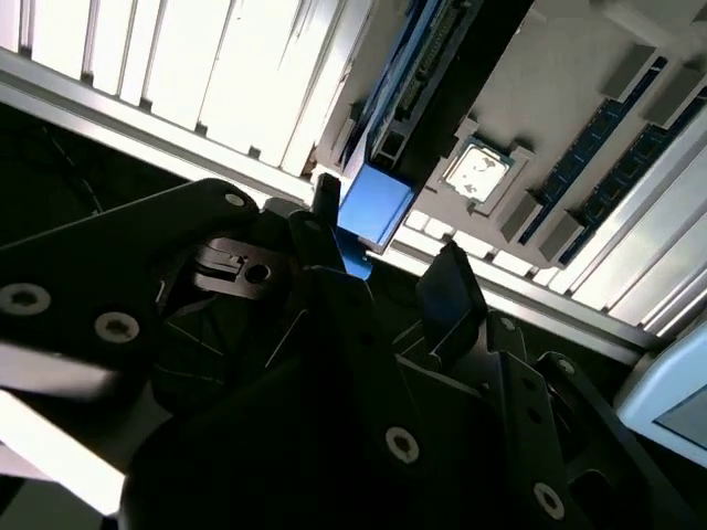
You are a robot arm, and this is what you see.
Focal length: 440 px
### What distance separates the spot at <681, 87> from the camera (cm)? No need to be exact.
Roughly 26 centimeters from the viewpoint.

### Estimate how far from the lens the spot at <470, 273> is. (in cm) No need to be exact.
Depth: 14 centimeters.

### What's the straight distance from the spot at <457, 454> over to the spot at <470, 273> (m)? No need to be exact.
Approximately 0.07 meters.

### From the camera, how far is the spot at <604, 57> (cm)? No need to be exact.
Around 27 centimeters.

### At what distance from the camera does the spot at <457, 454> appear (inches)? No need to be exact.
Roughly 3 inches from the viewpoint.

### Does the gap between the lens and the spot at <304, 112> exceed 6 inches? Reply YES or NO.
YES

